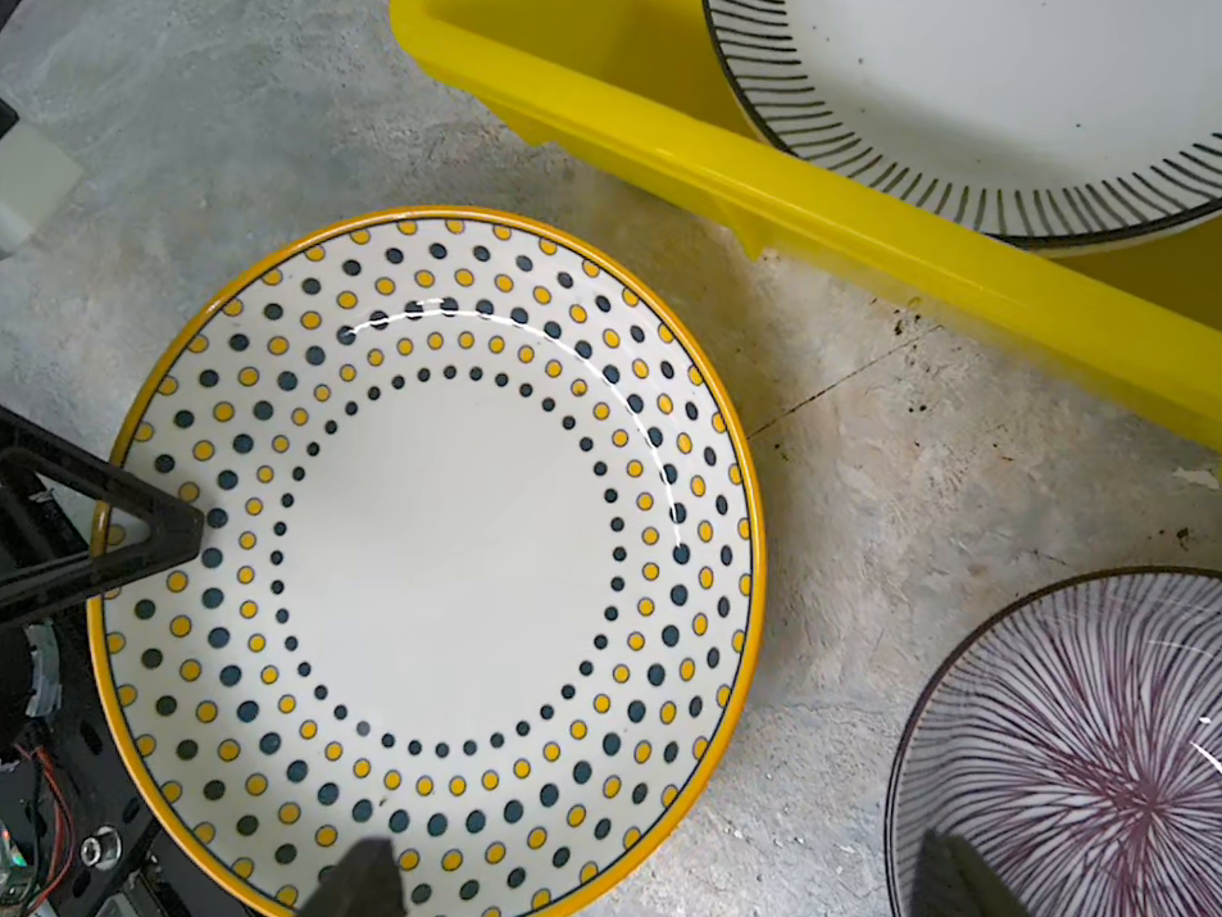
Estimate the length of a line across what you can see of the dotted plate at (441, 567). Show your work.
Actual size ≈ 18.2 cm
Edge pixels: (210, 533), (758, 643)
Apparent size = √((758 − 210)² + (643 − 533)²) = 559 px
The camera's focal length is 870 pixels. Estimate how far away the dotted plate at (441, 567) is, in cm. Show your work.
Distance from the camera = focal length × actual size ÷ apparent size = 870 × 18.2 ÷ 559 = 28.3 cm
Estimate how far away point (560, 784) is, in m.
0.27
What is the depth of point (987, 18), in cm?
27.3
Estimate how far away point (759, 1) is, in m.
0.28
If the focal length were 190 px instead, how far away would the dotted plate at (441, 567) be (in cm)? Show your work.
Distance from the camera = focal length × actual size ÷ apparent size = 190 × 18.2 ÷ 559 = 6.2 cm
